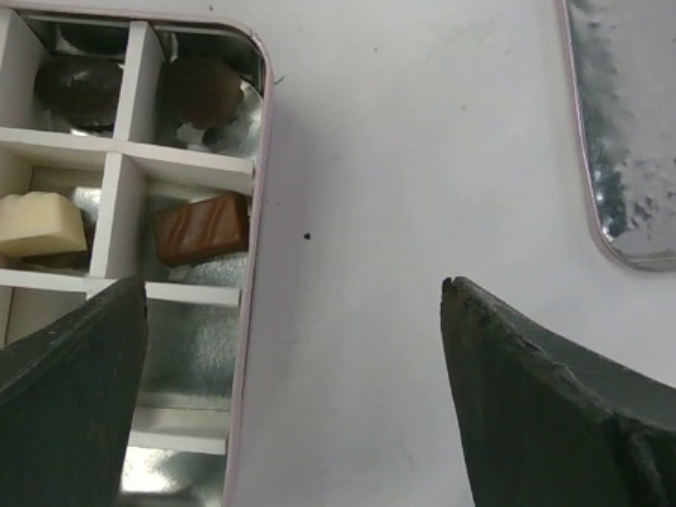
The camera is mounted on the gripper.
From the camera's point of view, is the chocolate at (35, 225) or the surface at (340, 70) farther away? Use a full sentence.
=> Given the surface at (340, 70) and the chocolate at (35, 225), the farther one from the lens is the surface at (340, 70).
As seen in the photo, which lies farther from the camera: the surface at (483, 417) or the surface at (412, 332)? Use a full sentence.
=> In terms of distance to the camera, between the surface at (483, 417) and the surface at (412, 332) the larger belongs to the surface at (412, 332).
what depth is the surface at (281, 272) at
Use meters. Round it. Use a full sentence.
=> The estimated depth of the surface at (281, 272) from the camera is 0.26 metres.
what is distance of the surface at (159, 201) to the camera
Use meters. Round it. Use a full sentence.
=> The distance between the lens and the surface at (159, 201) is 0.24 metres.
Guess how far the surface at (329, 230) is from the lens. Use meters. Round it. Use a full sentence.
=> The estimated depth of the surface at (329, 230) from the camera is 0.26 metres.
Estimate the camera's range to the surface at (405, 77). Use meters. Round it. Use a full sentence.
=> The depth of the surface at (405, 77) is 0.27 metres.
